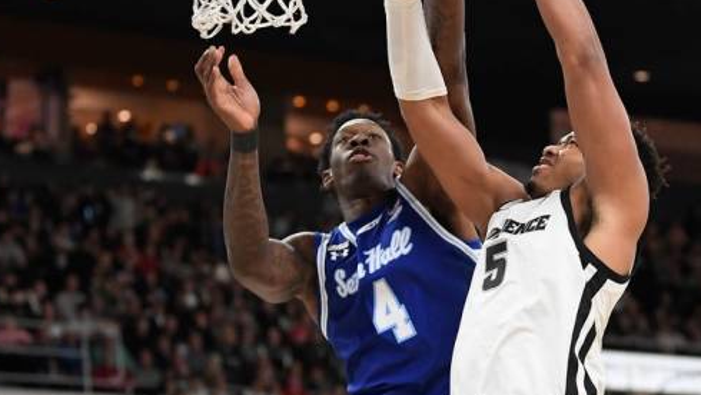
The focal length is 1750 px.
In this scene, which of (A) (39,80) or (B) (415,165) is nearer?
(B) (415,165)

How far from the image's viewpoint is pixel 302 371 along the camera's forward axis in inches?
753

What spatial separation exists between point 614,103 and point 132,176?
20688mm

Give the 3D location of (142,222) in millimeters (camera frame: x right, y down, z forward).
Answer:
(-2695, 323, 22717)

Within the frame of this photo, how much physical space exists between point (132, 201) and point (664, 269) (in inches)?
310

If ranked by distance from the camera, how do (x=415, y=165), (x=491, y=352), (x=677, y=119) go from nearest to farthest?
1. (x=491, y=352)
2. (x=415, y=165)
3. (x=677, y=119)

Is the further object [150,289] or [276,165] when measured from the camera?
[276,165]

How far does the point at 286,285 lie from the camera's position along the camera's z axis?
5.83 metres

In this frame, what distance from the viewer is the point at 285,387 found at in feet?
60.7

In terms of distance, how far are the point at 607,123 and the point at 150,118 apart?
2462 centimetres

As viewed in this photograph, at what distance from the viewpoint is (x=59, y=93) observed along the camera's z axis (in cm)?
2761

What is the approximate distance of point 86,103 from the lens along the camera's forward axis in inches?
1117

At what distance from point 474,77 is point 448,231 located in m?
22.7

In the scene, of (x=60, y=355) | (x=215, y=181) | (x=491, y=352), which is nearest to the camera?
(x=491, y=352)

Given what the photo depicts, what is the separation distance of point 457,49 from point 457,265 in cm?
69

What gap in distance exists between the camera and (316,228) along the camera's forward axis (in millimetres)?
25443

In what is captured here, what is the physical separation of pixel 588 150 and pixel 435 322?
887 mm

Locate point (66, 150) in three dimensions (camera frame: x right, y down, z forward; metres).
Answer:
(-4.22, -0.69, 26.07)

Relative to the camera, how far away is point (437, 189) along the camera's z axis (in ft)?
18.0

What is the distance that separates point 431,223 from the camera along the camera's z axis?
5.39 m

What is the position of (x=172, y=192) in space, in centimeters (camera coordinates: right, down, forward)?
(-254, -7, 2505)

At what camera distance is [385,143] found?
567cm

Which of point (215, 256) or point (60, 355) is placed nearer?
point (60, 355)
